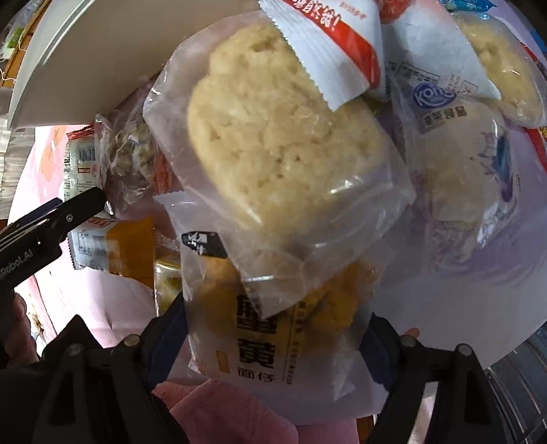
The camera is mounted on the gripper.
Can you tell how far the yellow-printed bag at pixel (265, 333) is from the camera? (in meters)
about 0.075 m
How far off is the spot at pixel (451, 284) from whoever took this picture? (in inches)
about 3.7 in
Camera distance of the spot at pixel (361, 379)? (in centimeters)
about 11.7 cm
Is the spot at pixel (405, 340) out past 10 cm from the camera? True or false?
false
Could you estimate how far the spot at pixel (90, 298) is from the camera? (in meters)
about 0.167 m
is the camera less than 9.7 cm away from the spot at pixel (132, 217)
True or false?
false
